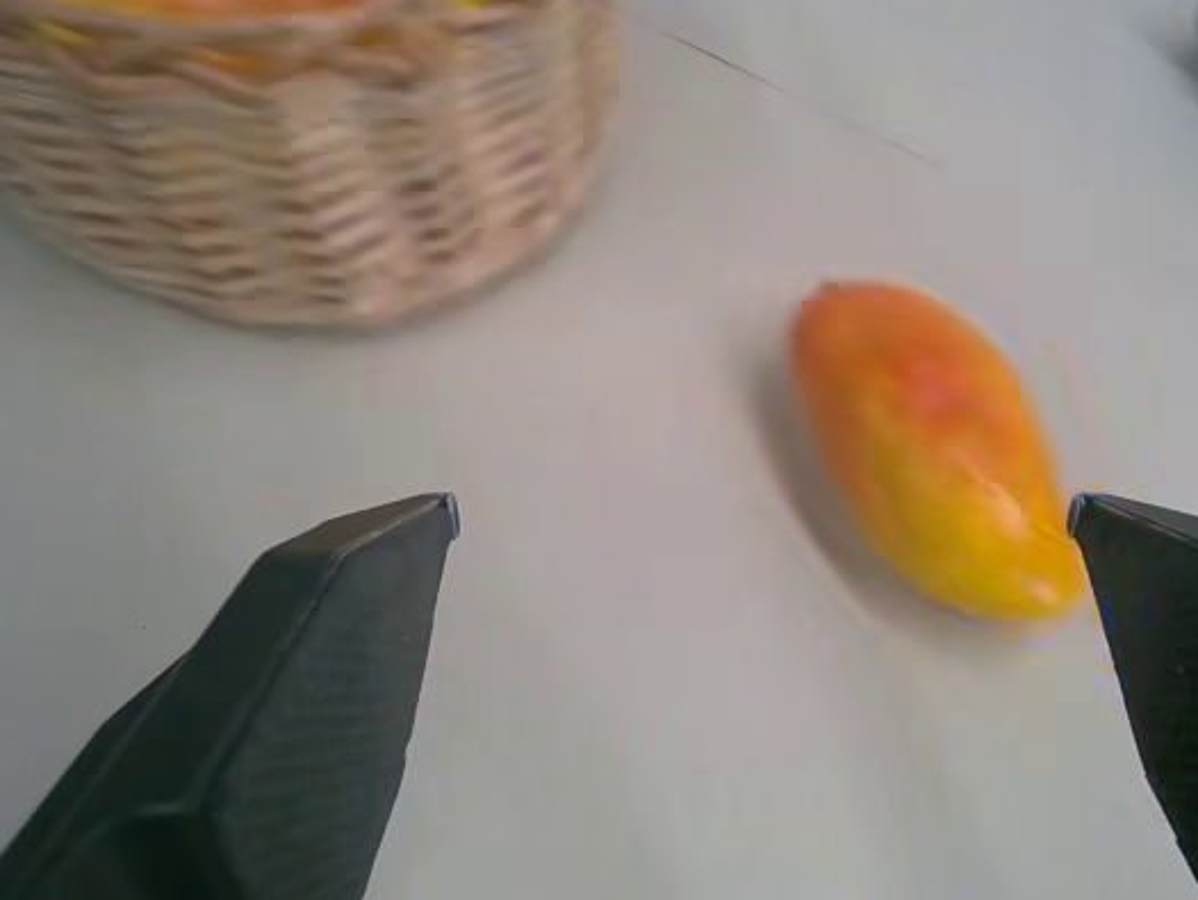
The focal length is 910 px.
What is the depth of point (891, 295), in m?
0.248
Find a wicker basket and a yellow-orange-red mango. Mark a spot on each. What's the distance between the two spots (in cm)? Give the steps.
Wicker basket: pixel (401, 144), depth ≈ 22.1 cm
Yellow-orange-red mango: pixel (928, 434), depth ≈ 22.2 cm
Offset in the image plane ≈ 14.8 cm
Depth offset = 22.2 - 22.1 = 0.1 cm
Straight-line distance = sqrt(offset in the image plane^2 + depth offset^2) = sqrt(14.8^2 + 0.1^2) = 14.8 cm
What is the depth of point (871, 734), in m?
0.222
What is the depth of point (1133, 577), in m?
0.090
